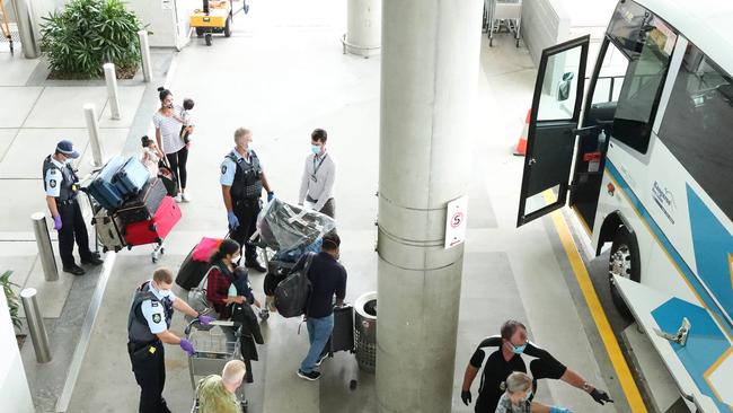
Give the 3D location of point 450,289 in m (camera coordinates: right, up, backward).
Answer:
(0.69, -0.68, -6.97)

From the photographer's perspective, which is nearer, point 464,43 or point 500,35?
point 464,43

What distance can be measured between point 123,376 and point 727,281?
567cm

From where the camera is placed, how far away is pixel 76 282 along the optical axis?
965 cm

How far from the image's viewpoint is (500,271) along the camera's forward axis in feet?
32.9

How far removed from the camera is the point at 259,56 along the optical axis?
50.5ft

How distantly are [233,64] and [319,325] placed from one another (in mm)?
8205

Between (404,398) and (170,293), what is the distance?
88.5 inches

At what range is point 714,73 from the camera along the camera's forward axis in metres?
7.61

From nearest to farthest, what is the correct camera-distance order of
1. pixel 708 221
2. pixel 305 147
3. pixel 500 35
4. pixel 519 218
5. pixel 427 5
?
pixel 427 5
pixel 708 221
pixel 519 218
pixel 305 147
pixel 500 35

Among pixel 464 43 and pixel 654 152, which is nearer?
pixel 464 43

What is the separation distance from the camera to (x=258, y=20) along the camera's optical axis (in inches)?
669

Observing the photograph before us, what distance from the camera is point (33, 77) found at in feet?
47.3

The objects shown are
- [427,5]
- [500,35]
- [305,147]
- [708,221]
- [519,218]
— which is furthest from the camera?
[500,35]

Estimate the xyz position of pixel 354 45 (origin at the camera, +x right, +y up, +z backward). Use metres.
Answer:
(-0.22, 2.95, -15.55)

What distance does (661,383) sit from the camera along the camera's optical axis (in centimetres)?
852

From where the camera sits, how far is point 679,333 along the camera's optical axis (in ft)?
25.7

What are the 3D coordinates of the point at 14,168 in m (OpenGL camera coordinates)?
(-4.90, 0.53, -11.77)

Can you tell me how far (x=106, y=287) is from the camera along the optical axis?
9570 millimetres

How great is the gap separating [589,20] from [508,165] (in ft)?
16.0

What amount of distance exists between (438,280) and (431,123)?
1.45 meters

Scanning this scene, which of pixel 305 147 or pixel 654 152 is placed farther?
pixel 305 147

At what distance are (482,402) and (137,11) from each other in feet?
35.8
